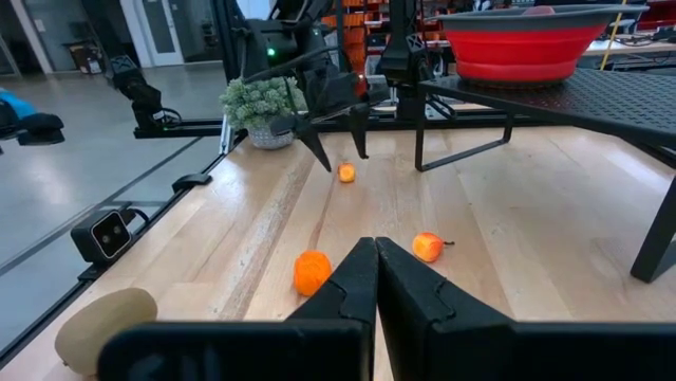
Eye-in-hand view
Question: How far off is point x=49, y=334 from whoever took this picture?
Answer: Roughly 30.5 centimeters.

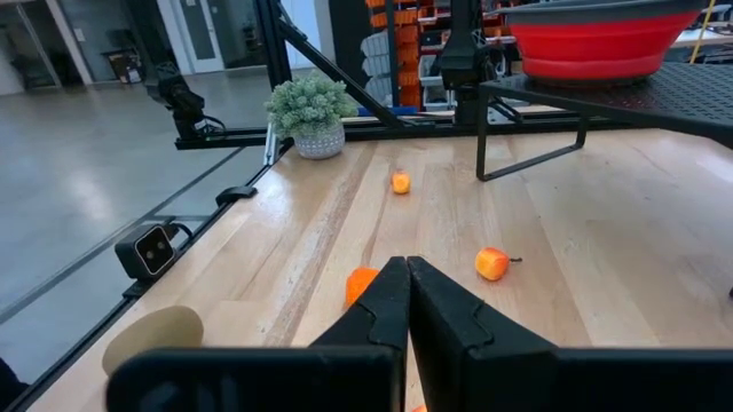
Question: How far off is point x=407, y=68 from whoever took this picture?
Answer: Roughly 273.0 centimeters.

